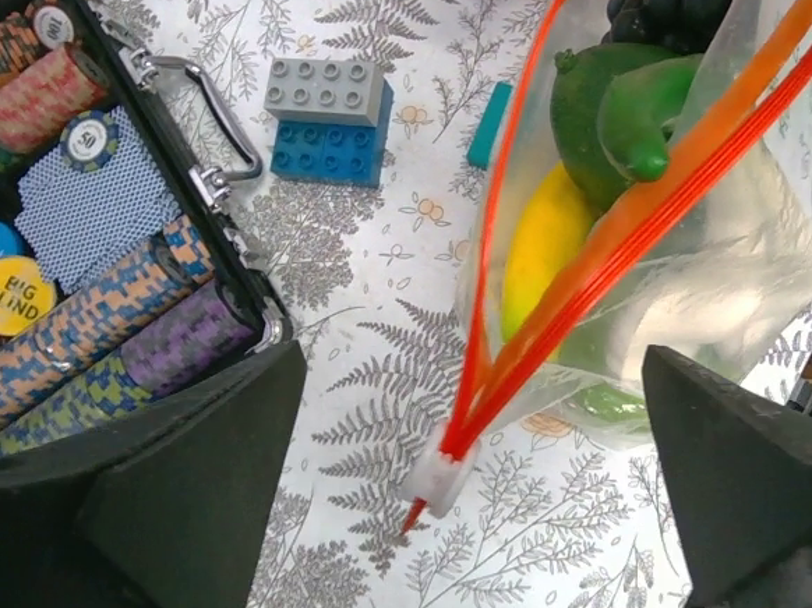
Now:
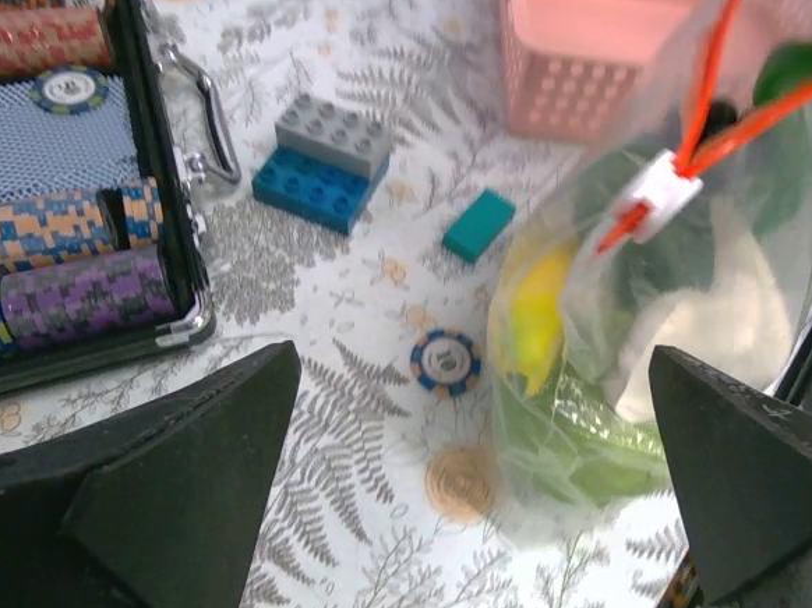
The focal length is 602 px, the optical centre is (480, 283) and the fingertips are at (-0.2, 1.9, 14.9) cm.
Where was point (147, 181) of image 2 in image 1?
[182, 223]
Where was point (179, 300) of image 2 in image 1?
[251, 323]
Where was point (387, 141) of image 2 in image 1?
[377, 73]
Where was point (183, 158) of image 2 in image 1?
[203, 178]
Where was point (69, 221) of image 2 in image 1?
[141, 284]
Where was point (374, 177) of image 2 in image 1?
[379, 116]
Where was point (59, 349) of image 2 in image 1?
[186, 390]
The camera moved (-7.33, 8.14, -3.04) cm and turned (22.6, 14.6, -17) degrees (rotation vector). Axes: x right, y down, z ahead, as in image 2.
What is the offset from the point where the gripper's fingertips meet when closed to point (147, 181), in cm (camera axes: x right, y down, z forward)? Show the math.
In image 1: (182, 223)
Lens distortion: small
With the camera's turn undone = (182, 223) rotated by (-22.6, -14.6, 17) degrees = (-45, 345)
Disparity in x = -45 - 147 = -192 px
Pixels from centre = -45 - 480 = -525 px
Depth = (focal length · move right - pixels from centre · move ahead) / disparity = (602 · (-7.33) - (-525) · (-3.04)) / (-192) = (-4412.66 - 1596) / (-192) = -6008.66 / (-192) = 31.3 cm
Right of the camera ≈ -17.5 cm
Down from the camera ≈ -5.4 cm
Offset = (right, down, depth) - fingertips = (-17.5, -5.4, 31.3) - (-0.2, 1.9, 14.9) = (-17.3, -7.3, 16.4) cm
Is that point where the fingertips would close? no
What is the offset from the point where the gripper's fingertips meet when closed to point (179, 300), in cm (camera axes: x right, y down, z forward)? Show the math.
In image 1: (251, 323)
Lens distortion: small
With the camera's turn undone = (251, 323) rotated by (-22.6, -14.6, 17) degrees = (-25, 488)
Disparity in x = -25 - 179 = -204 px
Pixels from centre = -25 - 480 = -505 px
Depth = (focal length · move right - pixels from centre · move ahead) / disparity = (602 · (-7.33) - (-505) · (-3.04)) / (-204) = (-4412.66 - 1535.2) / (-204) = -5947.86 / (-204) = 29.2 cm
Right of the camera = (x - centre x) · depth / focal length = (179 - 480) · 29.2 / 602 = -14.6 cm
Down from the camera = (y - centre y) · depth / focal length = (300 - 283) · 29.2 / 602 = 0.8 cm
Offset = (right, down, depth) - fingertips = (-14.6, 0.8, 29.2) - (-0.2, 1.9, 14.9) = (-14.4, -1.1, 14.3) cm
Is that point where the fingertips would close? no
